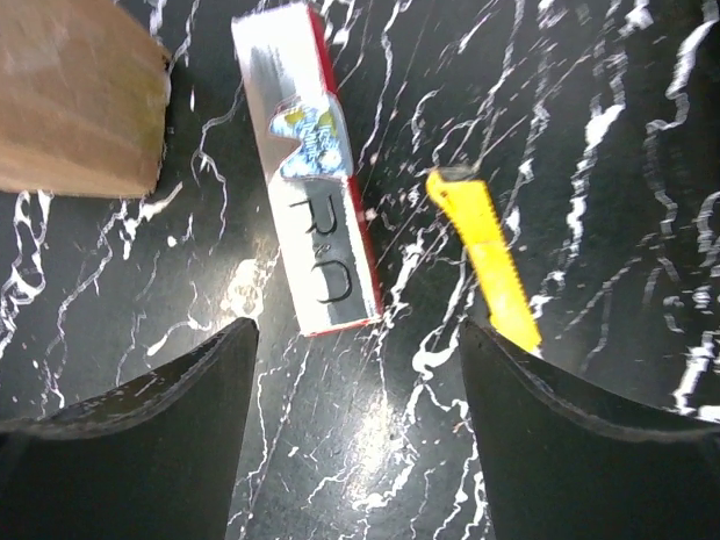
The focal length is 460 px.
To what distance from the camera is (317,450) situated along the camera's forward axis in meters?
0.302

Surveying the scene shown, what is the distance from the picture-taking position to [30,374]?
1.052ft

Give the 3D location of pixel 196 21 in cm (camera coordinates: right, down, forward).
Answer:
(-11.0, -16.7, 30.6)

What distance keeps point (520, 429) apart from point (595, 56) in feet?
0.914

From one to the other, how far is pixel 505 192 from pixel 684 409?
17.7 cm

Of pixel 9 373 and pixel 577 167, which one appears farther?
pixel 9 373

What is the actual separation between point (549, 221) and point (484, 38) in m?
0.124

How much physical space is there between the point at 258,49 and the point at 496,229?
0.577 ft

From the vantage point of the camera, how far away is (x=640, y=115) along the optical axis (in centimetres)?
28.1

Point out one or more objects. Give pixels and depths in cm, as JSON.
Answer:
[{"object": "red-edged carton", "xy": [315, 210], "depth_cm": 26.0}, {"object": "yellow cutter", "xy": [489, 257], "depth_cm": 28.1}]

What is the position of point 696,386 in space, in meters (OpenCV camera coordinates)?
(0.211, 0.073, 0.280)

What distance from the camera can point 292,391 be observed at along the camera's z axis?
0.996ft

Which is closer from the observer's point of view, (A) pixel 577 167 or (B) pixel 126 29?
(B) pixel 126 29

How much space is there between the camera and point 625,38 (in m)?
0.281

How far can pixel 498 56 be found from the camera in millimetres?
288

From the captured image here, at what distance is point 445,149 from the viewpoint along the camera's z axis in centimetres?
29.2

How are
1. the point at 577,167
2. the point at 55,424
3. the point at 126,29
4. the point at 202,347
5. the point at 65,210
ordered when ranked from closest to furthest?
the point at 55,424 → the point at 202,347 → the point at 126,29 → the point at 577,167 → the point at 65,210

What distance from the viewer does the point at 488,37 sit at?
28.9cm
